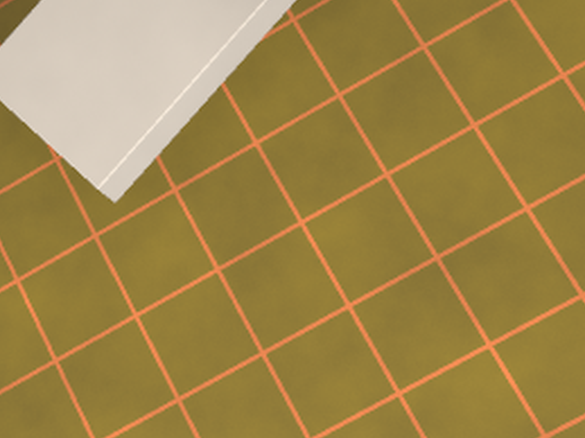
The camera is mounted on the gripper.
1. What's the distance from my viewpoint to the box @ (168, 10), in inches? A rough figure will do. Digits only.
16
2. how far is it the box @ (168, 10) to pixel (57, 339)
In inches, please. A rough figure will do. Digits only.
7
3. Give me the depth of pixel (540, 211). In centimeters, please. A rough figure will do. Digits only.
39
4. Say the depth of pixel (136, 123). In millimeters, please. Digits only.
392
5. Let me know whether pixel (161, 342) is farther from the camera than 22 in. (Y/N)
N
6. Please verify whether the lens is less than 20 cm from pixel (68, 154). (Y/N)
N
